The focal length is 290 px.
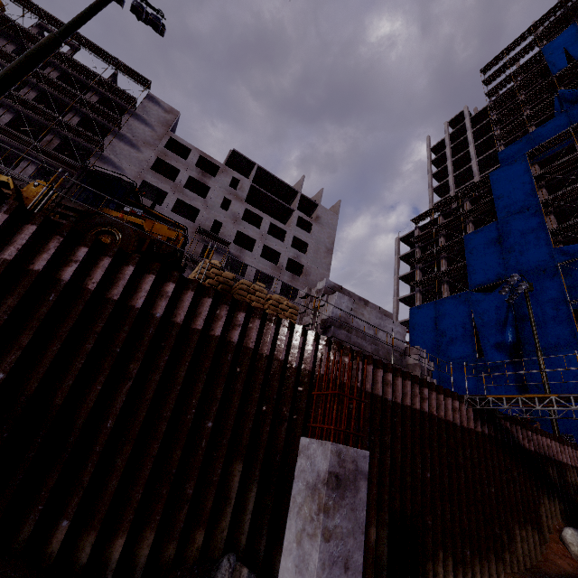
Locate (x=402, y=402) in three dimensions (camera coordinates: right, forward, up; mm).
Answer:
(4118, 10500, -4118)

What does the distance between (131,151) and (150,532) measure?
125 feet

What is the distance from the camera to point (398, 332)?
12477 mm

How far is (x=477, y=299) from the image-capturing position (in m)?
31.6

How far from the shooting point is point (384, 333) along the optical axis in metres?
12.0

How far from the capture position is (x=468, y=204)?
40344mm

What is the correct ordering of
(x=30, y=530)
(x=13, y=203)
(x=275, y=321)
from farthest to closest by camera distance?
(x=275, y=321) > (x=13, y=203) > (x=30, y=530)

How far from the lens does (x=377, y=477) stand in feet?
28.7

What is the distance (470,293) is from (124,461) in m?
36.0

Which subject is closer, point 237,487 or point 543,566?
point 237,487

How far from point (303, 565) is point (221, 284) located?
24.2 ft

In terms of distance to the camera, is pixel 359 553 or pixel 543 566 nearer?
pixel 359 553

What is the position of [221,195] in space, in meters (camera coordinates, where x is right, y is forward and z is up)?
(-8.90, 38.22, 12.36)

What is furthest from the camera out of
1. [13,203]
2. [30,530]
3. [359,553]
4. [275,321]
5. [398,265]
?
[398,265]

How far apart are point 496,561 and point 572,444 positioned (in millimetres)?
10529

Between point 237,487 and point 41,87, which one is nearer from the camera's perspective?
point 237,487

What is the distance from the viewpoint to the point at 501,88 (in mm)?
49000

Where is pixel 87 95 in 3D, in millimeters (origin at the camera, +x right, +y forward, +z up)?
(-22852, 32719, 21932)

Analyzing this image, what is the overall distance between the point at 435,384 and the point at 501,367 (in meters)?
20.4

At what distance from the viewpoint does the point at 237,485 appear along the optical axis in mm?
6648

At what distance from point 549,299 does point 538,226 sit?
831cm

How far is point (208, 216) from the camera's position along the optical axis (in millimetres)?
36125

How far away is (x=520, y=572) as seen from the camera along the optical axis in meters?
10.8
